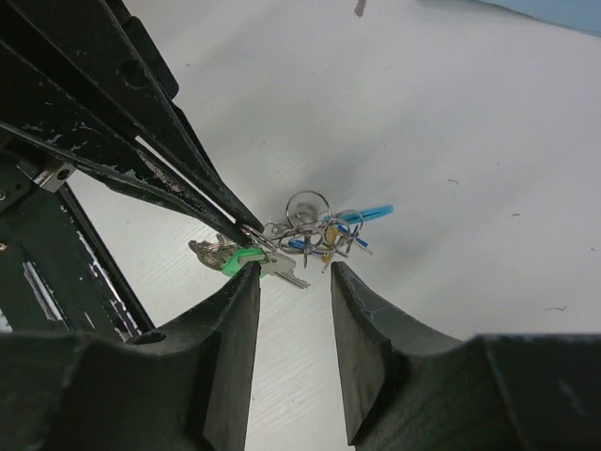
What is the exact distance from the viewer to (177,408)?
5.7 centimetres

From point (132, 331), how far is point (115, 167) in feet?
0.91

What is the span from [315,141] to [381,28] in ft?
0.41

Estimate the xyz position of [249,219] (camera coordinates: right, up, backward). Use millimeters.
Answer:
(-22, 3, -158)

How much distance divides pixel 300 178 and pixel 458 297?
175mm

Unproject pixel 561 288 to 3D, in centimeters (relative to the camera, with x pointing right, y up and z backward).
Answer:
(21.9, -5.2, -30.5)

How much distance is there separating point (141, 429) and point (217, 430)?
3.3cm

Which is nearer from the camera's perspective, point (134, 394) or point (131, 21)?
point (134, 394)

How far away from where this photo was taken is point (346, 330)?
10.8 cm

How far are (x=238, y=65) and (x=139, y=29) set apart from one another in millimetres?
234

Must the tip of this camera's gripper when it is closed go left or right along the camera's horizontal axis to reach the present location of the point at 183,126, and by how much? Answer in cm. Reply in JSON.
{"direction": "left", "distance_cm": 4.1}

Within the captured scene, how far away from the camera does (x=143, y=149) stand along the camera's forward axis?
128mm

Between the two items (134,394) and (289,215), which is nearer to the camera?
(134,394)

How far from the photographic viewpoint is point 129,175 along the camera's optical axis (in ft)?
0.42

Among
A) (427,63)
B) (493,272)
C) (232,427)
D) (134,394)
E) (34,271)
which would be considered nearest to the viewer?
(134,394)

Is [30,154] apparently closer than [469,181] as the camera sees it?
Yes

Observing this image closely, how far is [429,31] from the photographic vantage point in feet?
1.11

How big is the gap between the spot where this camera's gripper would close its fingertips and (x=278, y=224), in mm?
193

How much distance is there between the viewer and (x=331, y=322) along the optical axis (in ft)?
1.08

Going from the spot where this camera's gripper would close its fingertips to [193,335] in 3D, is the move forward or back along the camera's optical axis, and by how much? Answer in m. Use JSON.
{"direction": "back", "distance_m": 0.074}

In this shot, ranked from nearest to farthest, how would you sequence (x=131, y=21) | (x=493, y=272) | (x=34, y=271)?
(x=131, y=21) → (x=493, y=272) → (x=34, y=271)

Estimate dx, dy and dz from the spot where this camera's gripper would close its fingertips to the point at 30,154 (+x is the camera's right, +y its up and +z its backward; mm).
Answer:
(-113, 48, -5)

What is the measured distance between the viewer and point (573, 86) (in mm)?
317

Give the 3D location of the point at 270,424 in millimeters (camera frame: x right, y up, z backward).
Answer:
(-27, -178, -329)

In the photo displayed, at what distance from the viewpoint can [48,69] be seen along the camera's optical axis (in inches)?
4.08

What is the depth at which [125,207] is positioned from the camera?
0.37 meters

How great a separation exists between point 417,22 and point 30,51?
335 mm
